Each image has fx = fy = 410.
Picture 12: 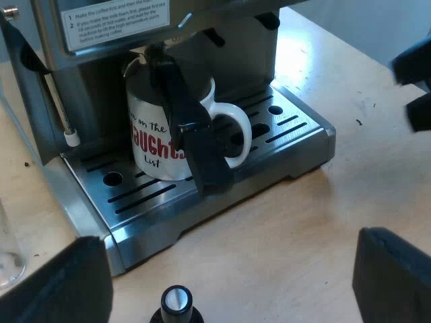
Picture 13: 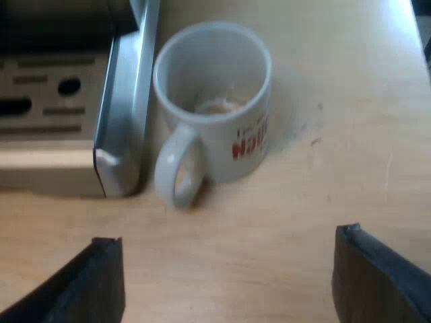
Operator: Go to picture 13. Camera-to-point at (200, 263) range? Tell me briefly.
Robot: Its depth is about 32.2cm.
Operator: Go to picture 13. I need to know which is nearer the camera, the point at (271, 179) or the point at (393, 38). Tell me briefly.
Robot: It looks like the point at (271, 179) is nearer.
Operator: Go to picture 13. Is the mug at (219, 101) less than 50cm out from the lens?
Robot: yep
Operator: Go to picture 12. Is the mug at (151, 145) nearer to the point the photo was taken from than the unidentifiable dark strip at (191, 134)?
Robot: nope
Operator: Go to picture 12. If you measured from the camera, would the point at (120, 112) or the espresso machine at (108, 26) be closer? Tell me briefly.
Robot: Pretty sure it's the espresso machine at (108, 26).
